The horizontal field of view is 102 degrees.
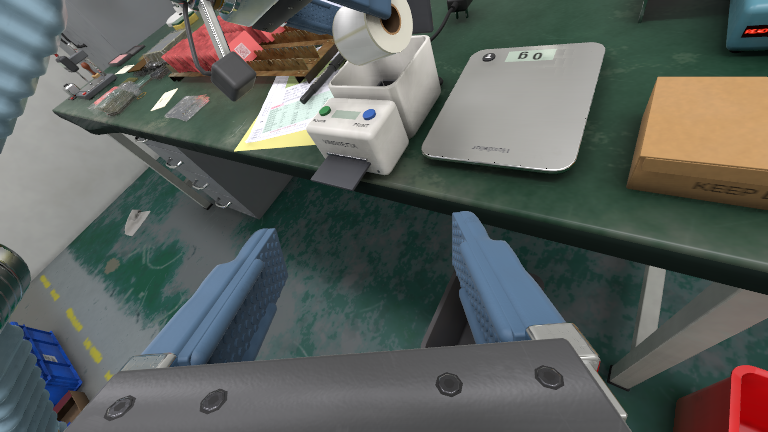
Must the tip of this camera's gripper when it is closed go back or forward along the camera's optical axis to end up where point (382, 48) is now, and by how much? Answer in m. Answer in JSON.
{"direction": "forward", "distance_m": 0.160}

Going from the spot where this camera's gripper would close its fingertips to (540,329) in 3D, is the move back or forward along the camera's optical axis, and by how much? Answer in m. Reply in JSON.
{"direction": "back", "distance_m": 0.077}

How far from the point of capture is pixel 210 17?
232mm

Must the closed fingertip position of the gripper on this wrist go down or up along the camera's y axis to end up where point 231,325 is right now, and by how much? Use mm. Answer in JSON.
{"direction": "down", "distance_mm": 21}

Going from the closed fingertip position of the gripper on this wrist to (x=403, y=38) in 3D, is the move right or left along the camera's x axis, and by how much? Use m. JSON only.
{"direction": "right", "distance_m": 0.029}

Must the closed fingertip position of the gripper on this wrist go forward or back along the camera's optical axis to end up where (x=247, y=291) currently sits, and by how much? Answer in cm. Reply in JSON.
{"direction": "back", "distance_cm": 4.4}

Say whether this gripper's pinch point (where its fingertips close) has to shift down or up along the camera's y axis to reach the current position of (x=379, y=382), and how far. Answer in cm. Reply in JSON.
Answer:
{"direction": "down", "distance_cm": 1.6}

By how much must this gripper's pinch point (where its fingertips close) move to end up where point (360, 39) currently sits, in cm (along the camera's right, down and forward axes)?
(-1.5, -19.3, 16.3)

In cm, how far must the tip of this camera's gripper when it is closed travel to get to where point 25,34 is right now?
24.6

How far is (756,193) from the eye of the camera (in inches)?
9.32

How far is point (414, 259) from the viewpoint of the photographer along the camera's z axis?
1.196m

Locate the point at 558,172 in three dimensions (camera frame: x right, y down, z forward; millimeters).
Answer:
(173, -43, 308)

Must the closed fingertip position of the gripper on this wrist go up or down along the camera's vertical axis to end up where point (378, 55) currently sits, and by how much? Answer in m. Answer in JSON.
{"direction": "up", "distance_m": 0.184}

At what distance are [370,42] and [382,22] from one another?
4.7 cm

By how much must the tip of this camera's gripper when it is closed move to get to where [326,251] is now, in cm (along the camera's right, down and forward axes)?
(-24.3, 14.1, 121.1)

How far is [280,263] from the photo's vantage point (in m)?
0.150

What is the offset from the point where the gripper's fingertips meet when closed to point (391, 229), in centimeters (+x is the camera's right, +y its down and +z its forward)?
(4.0, 4.3, 116.1)

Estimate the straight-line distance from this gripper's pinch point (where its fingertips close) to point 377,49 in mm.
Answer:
246

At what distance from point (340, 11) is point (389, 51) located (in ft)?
0.240

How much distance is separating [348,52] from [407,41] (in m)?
0.065
